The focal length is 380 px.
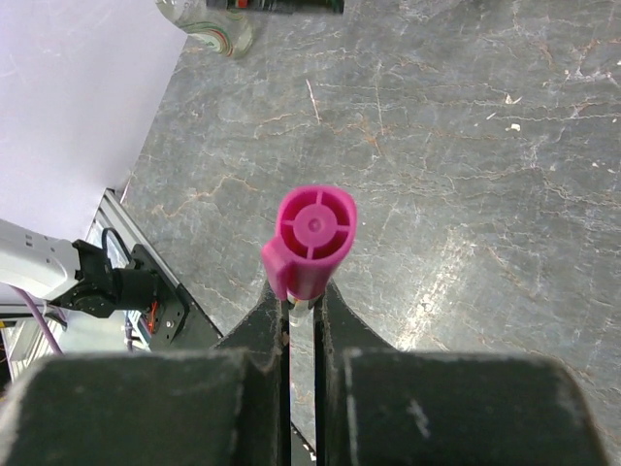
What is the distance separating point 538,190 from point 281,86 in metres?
0.333

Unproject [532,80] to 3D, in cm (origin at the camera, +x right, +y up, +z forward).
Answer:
(18.0, 12.4, 30.3)

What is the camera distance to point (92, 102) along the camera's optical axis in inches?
27.19

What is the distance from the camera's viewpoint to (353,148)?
40.4 centimetres

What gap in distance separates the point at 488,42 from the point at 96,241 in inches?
30.10

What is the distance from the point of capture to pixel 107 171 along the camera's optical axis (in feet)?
2.515

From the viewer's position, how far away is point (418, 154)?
355 millimetres

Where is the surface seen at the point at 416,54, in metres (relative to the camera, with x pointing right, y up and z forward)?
(0.107, 0.177, 0.374)

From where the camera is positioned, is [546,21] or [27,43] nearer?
[546,21]

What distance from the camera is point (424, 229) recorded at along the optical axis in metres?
0.340

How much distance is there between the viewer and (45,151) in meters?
0.682

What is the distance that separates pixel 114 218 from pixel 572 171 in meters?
0.739

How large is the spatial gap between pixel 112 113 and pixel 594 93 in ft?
2.446

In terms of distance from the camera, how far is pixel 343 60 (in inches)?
17.08

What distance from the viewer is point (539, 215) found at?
28.4cm

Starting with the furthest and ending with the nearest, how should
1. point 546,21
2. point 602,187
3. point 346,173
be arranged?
point 346,173 → point 546,21 → point 602,187

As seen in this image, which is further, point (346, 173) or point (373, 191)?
point (346, 173)

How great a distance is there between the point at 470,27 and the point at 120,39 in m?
0.605

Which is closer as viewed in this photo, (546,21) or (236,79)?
(546,21)

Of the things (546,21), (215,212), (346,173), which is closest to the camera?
(546,21)

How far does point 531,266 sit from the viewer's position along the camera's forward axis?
28.2cm

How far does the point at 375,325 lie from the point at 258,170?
25.4cm

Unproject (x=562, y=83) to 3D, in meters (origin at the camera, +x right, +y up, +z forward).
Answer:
(0.195, 0.115, 0.289)
